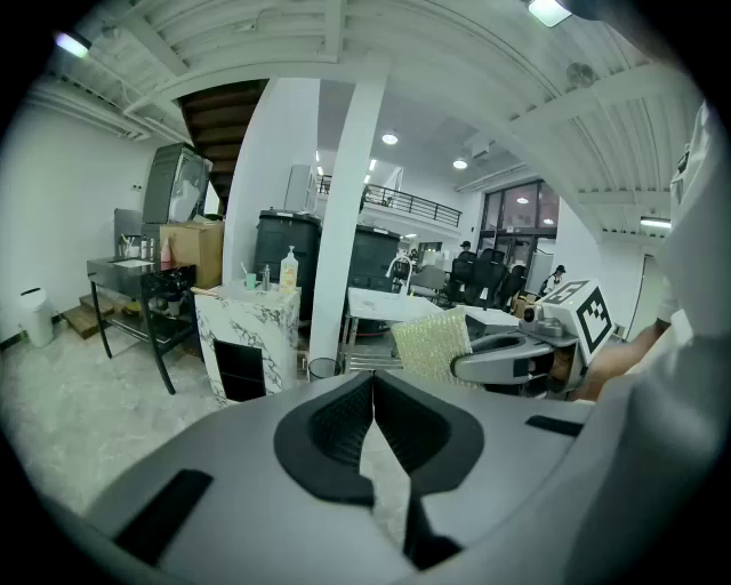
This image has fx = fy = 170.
Distance from camera: which is greater, the spot at (360, 232) or the scrubber located at (434, 346)?
the spot at (360, 232)
I want to know how far the spot at (248, 265) is from the camera.
about 1.51 m
distance camera the spot at (297, 362)
about 1.29 m
